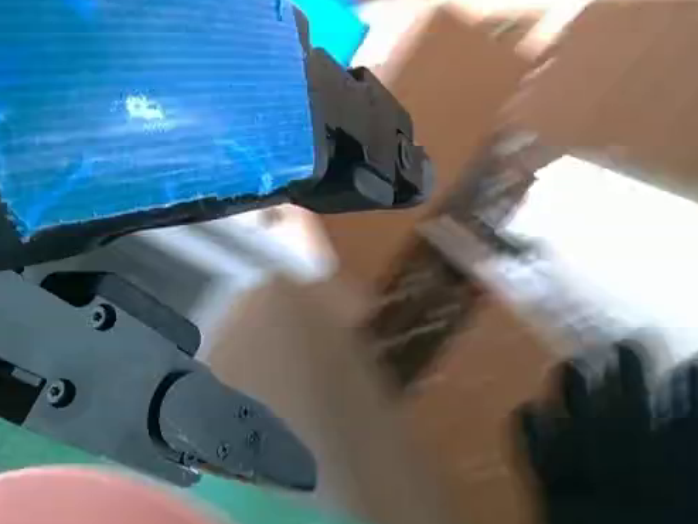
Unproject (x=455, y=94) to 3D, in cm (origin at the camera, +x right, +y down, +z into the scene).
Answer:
(63.9, -101.3, 343.3)

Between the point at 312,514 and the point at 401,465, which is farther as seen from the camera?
the point at 401,465

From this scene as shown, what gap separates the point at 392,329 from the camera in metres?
3.039

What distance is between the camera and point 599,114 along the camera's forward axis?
103.22 inches

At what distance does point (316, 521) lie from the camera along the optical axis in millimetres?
512

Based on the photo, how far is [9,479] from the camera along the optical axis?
218 mm

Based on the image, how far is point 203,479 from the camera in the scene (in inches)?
18.18

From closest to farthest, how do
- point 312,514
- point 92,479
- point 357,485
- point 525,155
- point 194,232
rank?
point 92,479, point 312,514, point 194,232, point 357,485, point 525,155

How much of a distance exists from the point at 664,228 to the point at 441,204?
142.3 centimetres

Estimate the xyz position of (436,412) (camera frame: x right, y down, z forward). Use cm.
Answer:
(38.1, 65.8, 241.6)

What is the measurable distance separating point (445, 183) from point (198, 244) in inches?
97.89

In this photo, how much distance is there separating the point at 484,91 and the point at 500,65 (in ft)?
0.548

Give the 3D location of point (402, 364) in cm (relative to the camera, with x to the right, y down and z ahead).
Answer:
(26.9, 51.8, 279.5)

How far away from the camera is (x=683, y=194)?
6.760 ft

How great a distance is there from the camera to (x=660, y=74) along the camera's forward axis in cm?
244.0

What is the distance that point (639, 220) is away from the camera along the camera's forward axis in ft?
7.398

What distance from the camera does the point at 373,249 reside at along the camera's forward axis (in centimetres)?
358.2

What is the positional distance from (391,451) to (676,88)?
6.194ft

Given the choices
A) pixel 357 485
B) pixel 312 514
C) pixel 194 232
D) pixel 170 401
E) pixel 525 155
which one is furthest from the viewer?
pixel 525 155

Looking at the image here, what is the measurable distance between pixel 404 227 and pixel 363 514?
205.0cm

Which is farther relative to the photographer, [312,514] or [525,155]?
[525,155]

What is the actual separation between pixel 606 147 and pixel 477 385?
118.5cm

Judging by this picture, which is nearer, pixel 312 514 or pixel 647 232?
pixel 312 514
